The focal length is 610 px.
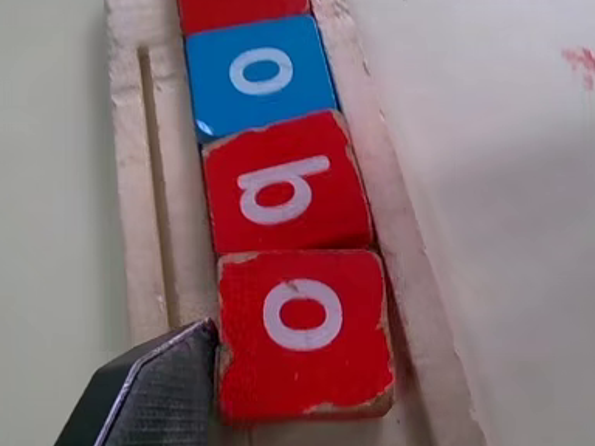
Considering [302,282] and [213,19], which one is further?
[213,19]

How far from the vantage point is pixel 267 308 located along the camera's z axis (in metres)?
0.107

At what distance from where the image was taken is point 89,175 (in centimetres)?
13.6

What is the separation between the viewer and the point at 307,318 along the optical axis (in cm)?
10.6

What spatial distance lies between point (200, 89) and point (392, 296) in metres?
0.061

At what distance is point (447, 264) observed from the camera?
123 millimetres

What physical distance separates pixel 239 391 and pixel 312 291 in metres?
0.021

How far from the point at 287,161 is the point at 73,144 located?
0.049 m

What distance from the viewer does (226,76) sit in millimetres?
137

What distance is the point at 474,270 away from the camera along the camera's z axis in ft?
0.401

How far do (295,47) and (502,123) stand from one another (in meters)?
0.051

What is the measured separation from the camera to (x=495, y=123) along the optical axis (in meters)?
0.142

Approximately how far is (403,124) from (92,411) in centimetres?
9.7

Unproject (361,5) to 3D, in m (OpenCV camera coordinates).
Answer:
(0.017, -0.056, 0.161)

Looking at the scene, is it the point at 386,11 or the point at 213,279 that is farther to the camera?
the point at 386,11

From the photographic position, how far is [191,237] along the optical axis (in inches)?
4.85

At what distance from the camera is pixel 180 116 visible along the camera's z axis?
0.139 meters

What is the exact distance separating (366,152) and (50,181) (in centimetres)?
6.7

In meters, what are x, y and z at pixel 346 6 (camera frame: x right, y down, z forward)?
(0.012, -0.052, 0.152)

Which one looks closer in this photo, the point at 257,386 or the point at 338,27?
the point at 257,386

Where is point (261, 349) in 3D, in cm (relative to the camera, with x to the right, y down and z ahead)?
(-0.6, 2.2, 10.4)
